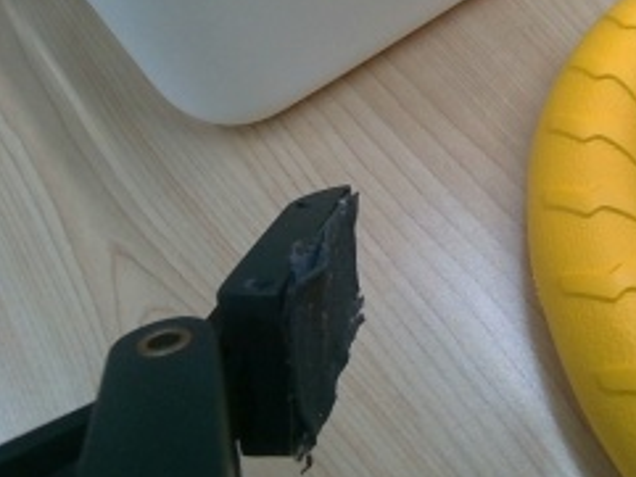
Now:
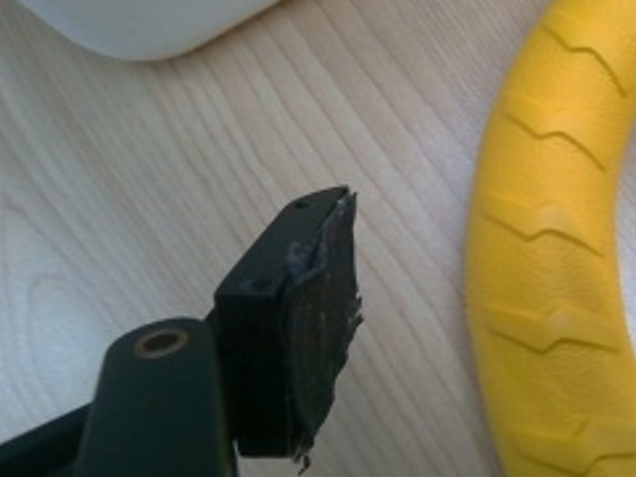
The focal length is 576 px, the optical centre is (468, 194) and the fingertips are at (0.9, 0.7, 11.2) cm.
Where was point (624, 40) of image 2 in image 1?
out of view
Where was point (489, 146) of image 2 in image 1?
[541, 156]
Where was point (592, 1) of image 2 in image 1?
[606, 43]
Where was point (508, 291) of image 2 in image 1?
[576, 259]
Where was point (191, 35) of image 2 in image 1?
[271, 101]
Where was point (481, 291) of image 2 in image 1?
[553, 265]
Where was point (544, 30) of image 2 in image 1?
[572, 68]
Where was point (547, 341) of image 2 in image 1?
[615, 291]
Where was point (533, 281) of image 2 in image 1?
[595, 248]
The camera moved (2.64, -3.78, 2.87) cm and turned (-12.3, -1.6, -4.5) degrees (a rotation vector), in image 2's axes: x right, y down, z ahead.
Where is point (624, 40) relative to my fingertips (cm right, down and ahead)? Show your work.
In image 1: out of view, so can't triangulate
Estimated depth ≈ 15.5 cm
Right of the camera = (x - centre x) * depth / focal length = (624 - 468) * 15.5 / 576 = 4.2 cm
Down from the camera = (y - centre y) * depth / focal length = (40 - 194) * 15.5 / 576 = -4.1 cm
From the fingertips = (right, down, depth) - fingertips = (4.2, -4.1, 15.5) - (0.9, 0.7, 11.2) = (3.3, -4.8, 4.3) cm
Is that point where the fingertips would close? no
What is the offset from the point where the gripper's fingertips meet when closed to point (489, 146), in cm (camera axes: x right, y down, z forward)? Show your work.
In image 1: (541, 156)
Lens distortion: small
With the camera's turn undone = (541, 156) rotated by (12.3, 1.6, 4.5) degrees = (568, 35)
Shift in y = 35 - 146 = -111 px
Pixels from centre = 35 - 194 = -159 px
Depth = (focal length * move down - pixels from centre * move ahead) / shift = (576 * (-3.78) - (-159) * 2.87) / (-111) = (-2177.28 - (-456.33)) / (-111) = -1720.95 / (-111) = 15.5 cm
Right of the camera = (x - centre x) * depth / focal length = (489 - 468) * 15.5 / 576 = 0.6 cm
Down from the camera = (y - centre y) * depth / focal length = (146 - 194) * 15.5 / 576 = -1.3 cm
From the fingertips = (right, down, depth) - fingertips = (0.6, -1.3, 15.5) - (0.9, 0.7, 11.2) = (-0.3, -2.0, 4.3) cm
Is that point where the fingertips would close? no
